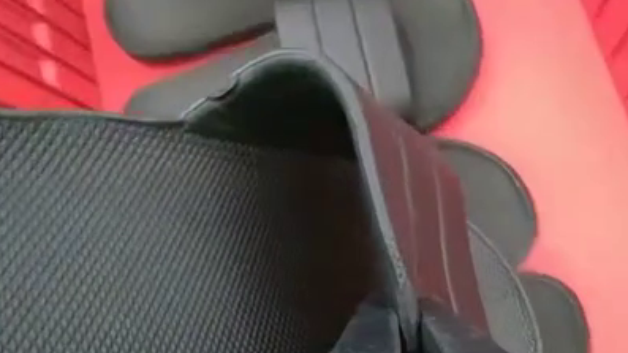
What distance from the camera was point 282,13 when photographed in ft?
1.202

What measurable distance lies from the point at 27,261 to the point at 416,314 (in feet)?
0.298

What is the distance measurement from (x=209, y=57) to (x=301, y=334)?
325mm

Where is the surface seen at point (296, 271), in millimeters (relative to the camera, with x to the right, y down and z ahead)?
(-5, 28, 151)

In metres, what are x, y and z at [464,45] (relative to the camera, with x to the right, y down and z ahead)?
(0.112, -0.096, 0.379)

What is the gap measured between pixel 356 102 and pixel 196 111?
5.1 cm

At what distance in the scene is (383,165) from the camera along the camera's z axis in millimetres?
109

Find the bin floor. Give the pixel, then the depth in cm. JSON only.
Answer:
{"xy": [573, 155], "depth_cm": 35.7}

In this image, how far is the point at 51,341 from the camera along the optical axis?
118mm

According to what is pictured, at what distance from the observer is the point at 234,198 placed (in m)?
0.150

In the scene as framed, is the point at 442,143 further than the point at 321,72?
Yes

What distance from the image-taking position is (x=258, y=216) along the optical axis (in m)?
0.152

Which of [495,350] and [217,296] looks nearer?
[495,350]

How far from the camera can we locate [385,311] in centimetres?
9.2

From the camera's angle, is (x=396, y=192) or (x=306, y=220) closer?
(x=396, y=192)

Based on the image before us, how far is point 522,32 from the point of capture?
0.386m

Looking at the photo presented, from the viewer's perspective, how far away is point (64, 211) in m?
0.130

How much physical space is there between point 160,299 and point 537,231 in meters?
0.276
